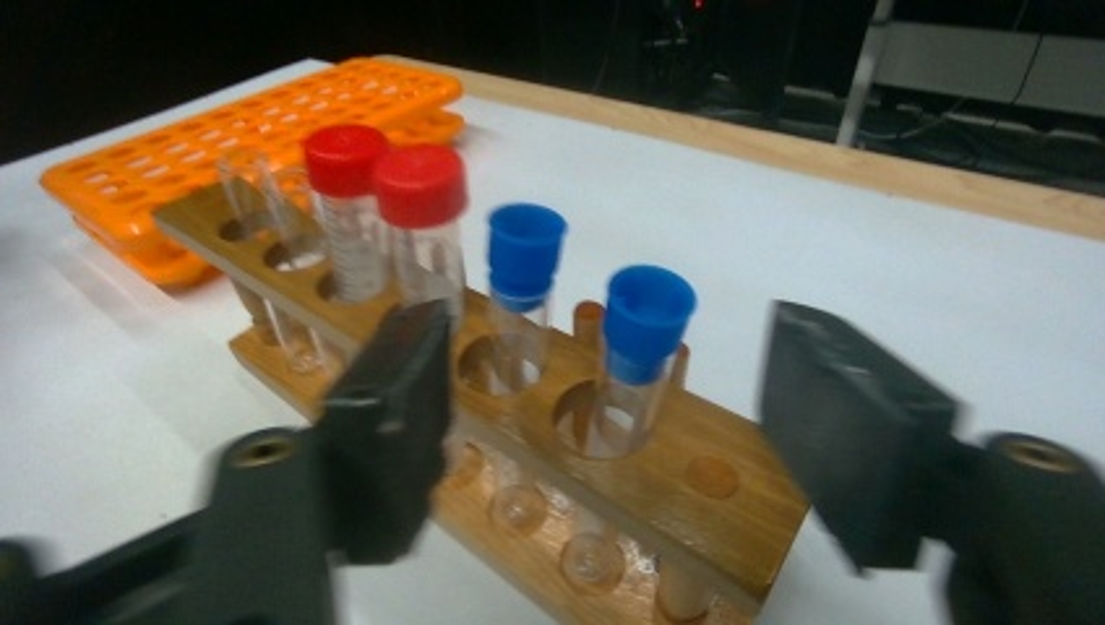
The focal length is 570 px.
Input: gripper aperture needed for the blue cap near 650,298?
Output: My estimate is 14 mm.
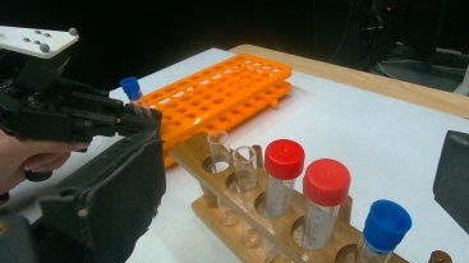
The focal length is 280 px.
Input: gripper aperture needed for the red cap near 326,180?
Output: My estimate is 19 mm.
